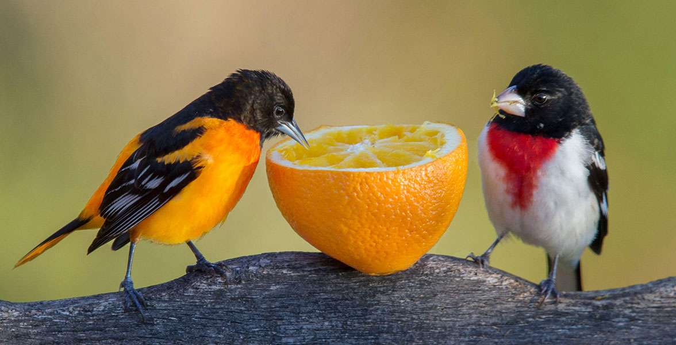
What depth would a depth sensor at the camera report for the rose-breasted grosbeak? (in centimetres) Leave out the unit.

37.7

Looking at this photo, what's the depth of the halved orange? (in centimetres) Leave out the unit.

31.5

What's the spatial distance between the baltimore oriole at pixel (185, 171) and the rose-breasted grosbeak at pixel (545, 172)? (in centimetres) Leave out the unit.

15.0

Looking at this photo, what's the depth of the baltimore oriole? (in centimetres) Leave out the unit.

36.2

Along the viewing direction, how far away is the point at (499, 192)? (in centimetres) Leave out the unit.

38.6

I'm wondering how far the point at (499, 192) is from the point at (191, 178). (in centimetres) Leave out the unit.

13.2

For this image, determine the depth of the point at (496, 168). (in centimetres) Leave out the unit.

38.5

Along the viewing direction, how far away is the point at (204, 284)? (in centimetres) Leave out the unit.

35.2

